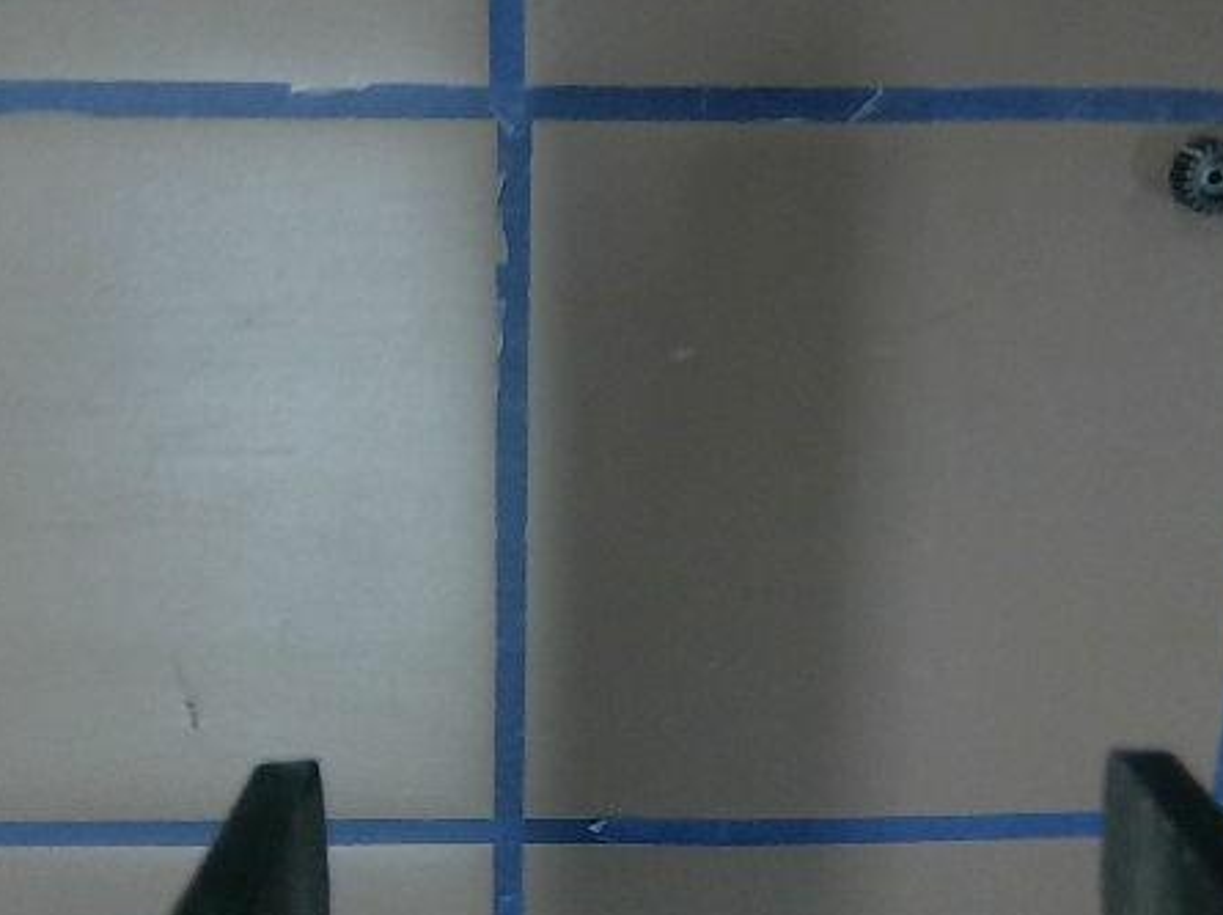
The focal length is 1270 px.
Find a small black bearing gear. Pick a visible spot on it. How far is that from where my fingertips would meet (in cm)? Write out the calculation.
Where the fingertips would meet: pixel (705, 780), depth ≈ 16.0 cm
Small black bearing gear: pixel (1213, 168), depth ≈ 37.6 cm
Forward = object depth − fingertip depth = 37.6 − 16.0 = 21.6 cm
Right of the fingertips ≈ 16.7 cm
Down from the fingertips ≈ -10.3 cm
Total distance = √(forward² + right² + down²) = √(21.6² + 16.7² + (-10.3)²) = 29.2 cm
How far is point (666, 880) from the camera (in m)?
0.436
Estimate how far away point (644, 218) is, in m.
0.379
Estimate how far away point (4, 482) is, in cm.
39.4
